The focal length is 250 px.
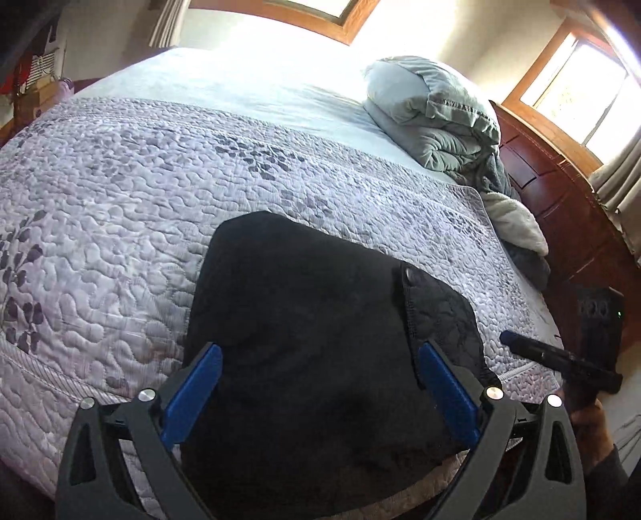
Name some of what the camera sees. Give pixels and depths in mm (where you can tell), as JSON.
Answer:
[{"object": "wooden headboard", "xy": [561, 192]}, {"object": "rolled grey comforter", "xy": [433, 116], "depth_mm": 732}, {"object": "black pants", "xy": [313, 328]}]

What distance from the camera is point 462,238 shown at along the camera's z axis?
57.5cm

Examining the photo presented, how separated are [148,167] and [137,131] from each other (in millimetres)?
141

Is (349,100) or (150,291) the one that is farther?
(349,100)

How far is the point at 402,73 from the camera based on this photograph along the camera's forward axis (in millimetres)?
827

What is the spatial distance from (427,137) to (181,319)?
99.0cm

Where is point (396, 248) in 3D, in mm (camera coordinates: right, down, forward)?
(127, -38, 394)

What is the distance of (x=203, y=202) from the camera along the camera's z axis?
0.286 meters

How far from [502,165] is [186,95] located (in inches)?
52.55

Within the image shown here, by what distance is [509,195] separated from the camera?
0.865 m

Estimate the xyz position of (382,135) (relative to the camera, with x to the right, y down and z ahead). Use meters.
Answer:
(0.263, -0.575, 0.900)

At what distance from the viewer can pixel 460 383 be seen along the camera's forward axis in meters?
0.076

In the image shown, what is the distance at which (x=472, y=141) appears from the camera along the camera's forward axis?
83.8 cm

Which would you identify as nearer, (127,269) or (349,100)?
(127,269)

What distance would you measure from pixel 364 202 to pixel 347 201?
0.044 meters

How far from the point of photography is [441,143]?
0.814 meters

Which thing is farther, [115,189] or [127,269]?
[115,189]

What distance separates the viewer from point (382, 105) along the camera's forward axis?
0.871 meters
